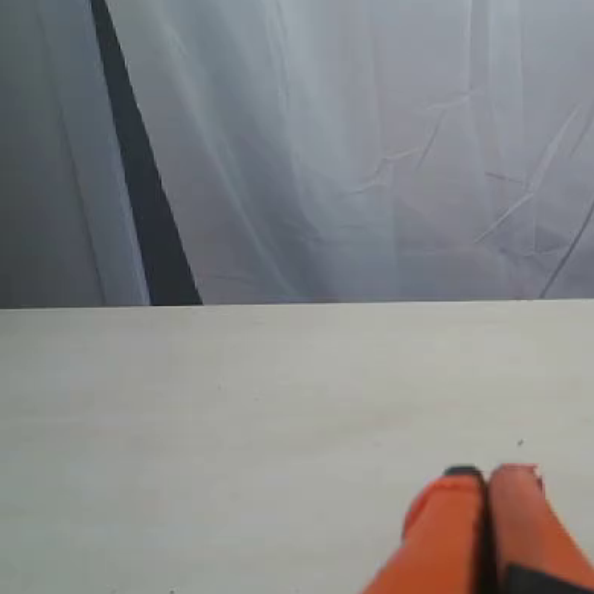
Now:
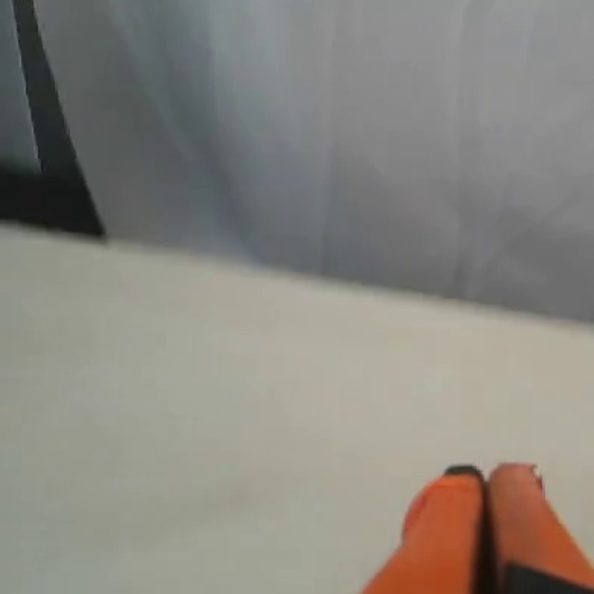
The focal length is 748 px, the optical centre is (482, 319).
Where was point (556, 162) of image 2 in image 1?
[571, 189]
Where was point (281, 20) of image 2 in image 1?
[339, 131]
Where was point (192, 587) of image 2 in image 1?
[359, 455]
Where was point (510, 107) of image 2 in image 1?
[523, 152]
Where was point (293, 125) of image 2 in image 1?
[361, 214]
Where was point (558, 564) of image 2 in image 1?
on the gripper
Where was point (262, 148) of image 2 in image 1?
[340, 241]
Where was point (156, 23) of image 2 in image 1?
[250, 162]
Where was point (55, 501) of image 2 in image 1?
[242, 429]
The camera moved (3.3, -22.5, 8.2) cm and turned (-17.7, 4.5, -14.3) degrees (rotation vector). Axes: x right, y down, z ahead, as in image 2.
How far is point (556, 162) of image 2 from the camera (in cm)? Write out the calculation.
Match in image 1: (571, 189)
Lens distortion: small
Without the rotation = (571, 189) rotated by (17.7, -4.5, 14.3) degrees = (581, -44)
Shift in y = -44 - 162 = -206 px
Pixels from centre = -44 - 319 = -363 px
Depth = (focal length · move down - pixels from centre · move ahead) / shift = (748 · (-22.5) - (-363) · 8.2) / (-206) = (-16830 - (-2976.6)) / (-206) = -13853.4 / (-206) = 67.2 cm
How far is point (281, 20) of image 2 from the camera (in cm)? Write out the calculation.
Match in image 1: (339, 131)
Lens distortion: small
Without the rotation = (339, 131) rotated by (17.7, -4.5, 14.3) degrees = (343, -194)
Shift in y = -194 - 20 = -214 px
Pixels from centre = -194 - 319 = -513 px
Depth = (focal length · move down - pixels from centre · move ahead) / shift = (748 · (-22.5) - (-513) · 8.2) / (-214) = (-16830 - (-4206.6)) / (-214) = -12623.4 / (-214) = 59.0 cm
